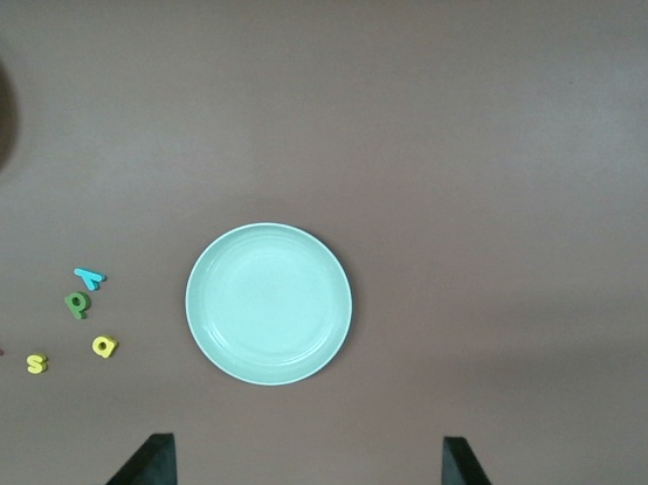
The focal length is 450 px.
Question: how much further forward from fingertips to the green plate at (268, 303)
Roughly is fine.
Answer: 40 cm

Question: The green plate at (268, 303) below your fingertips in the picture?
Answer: No

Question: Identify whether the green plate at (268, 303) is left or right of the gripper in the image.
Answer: Left

